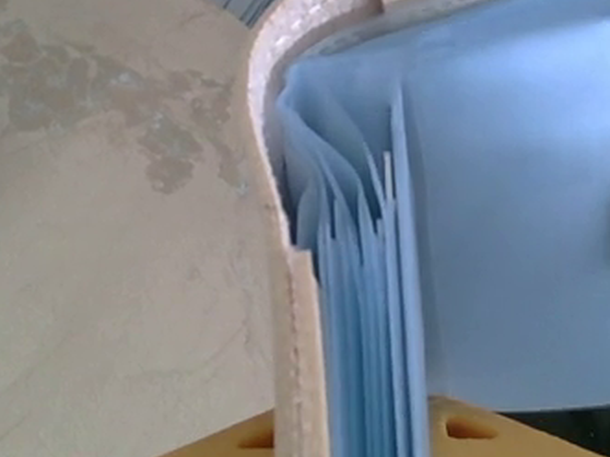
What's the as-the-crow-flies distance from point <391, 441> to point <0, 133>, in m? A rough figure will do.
The straight-line distance between point <391, 441> and point <0, 133> is 0.38 m.
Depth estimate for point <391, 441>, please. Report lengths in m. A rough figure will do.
From the viewpoint of this photo, point <391, 441> is 0.06 m away.
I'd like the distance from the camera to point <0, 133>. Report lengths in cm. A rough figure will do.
Along the camera's viewing axis, point <0, 133> is 39 cm out.
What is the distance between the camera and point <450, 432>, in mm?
Seen from the camera, point <450, 432> lies at a depth of 83 mm.
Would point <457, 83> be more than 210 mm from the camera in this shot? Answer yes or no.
No
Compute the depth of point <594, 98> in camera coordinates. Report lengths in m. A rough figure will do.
Relative to the camera, point <594, 98> sits at a depth of 0.09 m.
